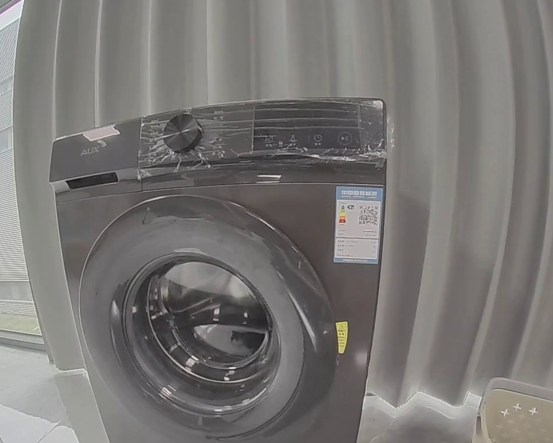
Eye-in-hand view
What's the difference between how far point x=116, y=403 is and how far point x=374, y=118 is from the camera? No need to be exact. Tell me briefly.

Around 4 inches, I think.

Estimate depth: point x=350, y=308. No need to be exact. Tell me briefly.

17 inches, roughly.

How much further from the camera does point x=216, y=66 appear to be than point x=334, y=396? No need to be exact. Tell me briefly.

Something like 17 inches.

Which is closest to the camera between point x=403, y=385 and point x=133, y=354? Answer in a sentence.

Point x=133, y=354 is closest.

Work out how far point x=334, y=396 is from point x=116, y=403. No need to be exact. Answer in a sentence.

My estimate is 19 inches.

